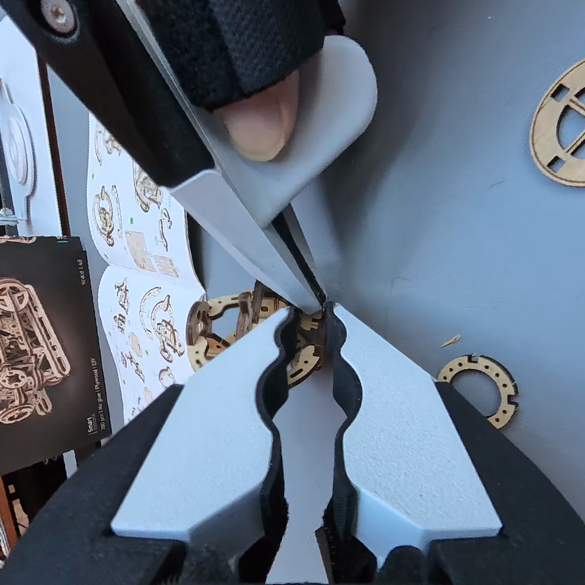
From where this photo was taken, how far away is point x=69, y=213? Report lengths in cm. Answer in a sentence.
In camera coordinates, point x=69, y=213 has a depth of 38.6 cm.
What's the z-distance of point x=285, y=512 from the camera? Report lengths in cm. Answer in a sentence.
In camera coordinates, point x=285, y=512 has a depth of 20.2 cm.
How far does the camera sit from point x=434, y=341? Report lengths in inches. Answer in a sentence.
From the viewpoint of this photo, point x=434, y=341 is 5.2 in away.
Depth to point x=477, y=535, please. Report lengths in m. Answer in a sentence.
Along the camera's viewing axis, point x=477, y=535 is 0.056 m out.
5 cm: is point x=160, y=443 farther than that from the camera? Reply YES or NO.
YES
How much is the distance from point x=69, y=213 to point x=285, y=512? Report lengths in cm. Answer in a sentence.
Measured point to point, point x=69, y=213 and point x=285, y=512 are 33.0 cm apart.
